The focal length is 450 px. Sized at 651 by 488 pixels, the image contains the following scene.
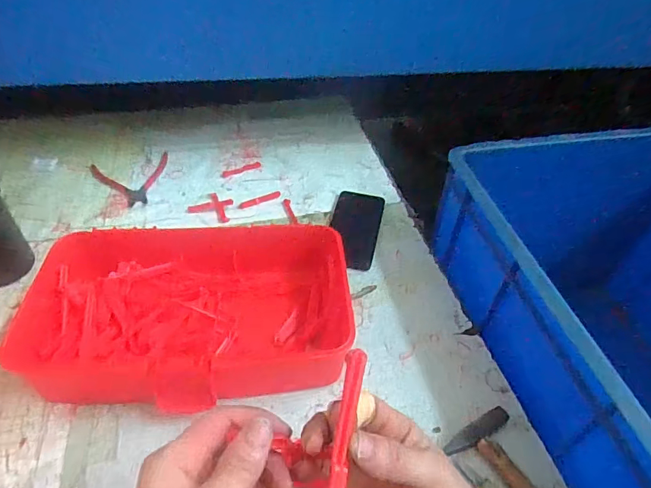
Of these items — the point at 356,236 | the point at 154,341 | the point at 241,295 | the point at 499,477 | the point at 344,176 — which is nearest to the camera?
the point at 499,477

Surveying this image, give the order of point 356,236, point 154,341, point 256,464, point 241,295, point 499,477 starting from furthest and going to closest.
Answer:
point 356,236, point 241,295, point 154,341, point 499,477, point 256,464

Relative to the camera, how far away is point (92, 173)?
77.8 centimetres

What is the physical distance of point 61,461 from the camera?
0.450 m

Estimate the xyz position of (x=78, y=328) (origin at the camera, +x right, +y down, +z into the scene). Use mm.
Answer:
(-282, 97, 515)

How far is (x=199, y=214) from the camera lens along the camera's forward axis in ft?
2.339

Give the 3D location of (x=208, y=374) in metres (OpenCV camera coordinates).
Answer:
(-0.115, 0.129, 0.441)

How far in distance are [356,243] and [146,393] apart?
0.357 m

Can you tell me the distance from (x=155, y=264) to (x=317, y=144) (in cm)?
42.2

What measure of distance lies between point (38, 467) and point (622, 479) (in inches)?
21.47

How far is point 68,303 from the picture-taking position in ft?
1.735

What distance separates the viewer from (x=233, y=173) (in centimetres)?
80.5

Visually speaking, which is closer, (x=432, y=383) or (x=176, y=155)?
(x=432, y=383)

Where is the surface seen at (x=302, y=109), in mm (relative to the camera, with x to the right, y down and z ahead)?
(-52, -298, 989)

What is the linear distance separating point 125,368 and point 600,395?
47.3 centimetres

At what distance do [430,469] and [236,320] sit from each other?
36.1 centimetres

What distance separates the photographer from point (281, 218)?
0.718 metres

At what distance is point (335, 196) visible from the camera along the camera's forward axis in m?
0.760

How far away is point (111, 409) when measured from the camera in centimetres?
48.5

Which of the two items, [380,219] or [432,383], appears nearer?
[432,383]

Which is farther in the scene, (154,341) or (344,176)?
(344,176)

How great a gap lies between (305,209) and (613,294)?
606 millimetres

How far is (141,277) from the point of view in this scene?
0.575m
